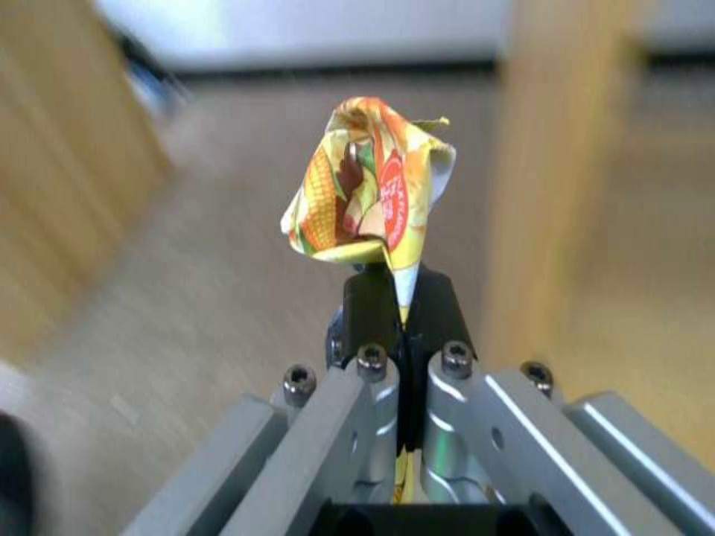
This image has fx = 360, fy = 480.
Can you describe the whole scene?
A grey metal gripper with black fingertips pinches a crumpled yellow and red wrapper in the middle of the view. The blurry background shows a brownish-grey floor, with light wood-coloured surfaces on the left and right. A pale surface with a dark strip along its base runs across the top.

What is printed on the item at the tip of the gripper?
Colourful pictures of food, including corn

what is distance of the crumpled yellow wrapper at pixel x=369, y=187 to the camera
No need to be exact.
13 cm

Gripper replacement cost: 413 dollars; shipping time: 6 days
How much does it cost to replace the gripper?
Replacing the gripper costs 413 dollars.

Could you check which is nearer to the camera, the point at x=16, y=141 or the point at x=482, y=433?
the point at x=482, y=433

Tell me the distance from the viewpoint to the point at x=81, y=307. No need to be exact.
60 cm

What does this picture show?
A robotic gripper is holding a crumpled, colourful food wrapper above a floor.

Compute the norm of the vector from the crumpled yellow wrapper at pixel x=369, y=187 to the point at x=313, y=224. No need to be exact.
2 cm

